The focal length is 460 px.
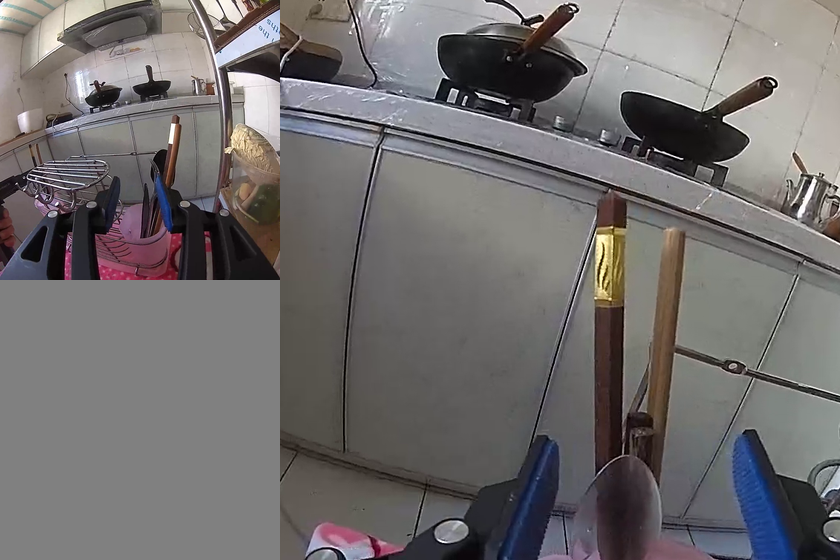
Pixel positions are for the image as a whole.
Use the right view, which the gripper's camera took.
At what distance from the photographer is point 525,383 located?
82.8cm

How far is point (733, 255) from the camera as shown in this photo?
2.515 ft

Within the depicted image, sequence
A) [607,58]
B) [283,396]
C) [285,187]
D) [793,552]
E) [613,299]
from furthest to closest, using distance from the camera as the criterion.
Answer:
[607,58], [283,396], [285,187], [613,299], [793,552]

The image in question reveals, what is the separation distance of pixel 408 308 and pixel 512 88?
0.491m

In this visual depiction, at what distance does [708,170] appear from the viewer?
1001 mm

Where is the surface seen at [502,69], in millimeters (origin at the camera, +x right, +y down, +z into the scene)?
(-128, -417, 839)

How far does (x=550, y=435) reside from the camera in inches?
34.14

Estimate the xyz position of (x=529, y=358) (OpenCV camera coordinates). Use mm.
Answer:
(-56, 140, 813)

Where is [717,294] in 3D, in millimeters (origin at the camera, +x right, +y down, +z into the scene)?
(281, 25, 788)

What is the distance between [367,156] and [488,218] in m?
0.240

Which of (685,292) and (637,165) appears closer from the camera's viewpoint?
(637,165)

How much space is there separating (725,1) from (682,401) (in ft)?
3.746

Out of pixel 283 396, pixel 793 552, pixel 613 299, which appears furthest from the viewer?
pixel 283 396

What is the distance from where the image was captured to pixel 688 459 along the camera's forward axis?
899 mm

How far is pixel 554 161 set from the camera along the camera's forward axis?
0.707 m

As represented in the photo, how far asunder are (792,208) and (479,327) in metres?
0.805

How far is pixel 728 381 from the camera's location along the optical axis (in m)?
0.843

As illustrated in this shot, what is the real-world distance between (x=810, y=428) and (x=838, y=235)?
491 millimetres

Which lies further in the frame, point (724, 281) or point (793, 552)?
point (724, 281)

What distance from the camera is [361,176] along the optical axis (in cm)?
70.9

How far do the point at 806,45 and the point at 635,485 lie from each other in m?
1.497

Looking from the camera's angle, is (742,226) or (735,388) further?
(735,388)

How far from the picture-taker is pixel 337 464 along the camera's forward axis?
898mm
